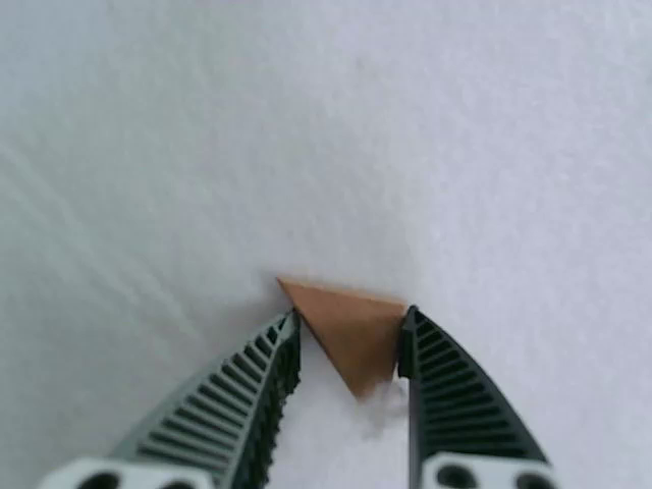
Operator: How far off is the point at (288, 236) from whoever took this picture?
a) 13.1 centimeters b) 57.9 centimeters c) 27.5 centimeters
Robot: a
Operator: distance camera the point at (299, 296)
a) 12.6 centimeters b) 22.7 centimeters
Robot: a
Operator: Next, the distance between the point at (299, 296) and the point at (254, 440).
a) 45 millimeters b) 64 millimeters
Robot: a
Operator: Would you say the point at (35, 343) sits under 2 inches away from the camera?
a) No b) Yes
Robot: a
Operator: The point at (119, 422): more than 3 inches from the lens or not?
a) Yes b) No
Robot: a
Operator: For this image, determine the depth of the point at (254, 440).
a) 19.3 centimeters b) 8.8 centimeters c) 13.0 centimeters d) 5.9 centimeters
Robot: b
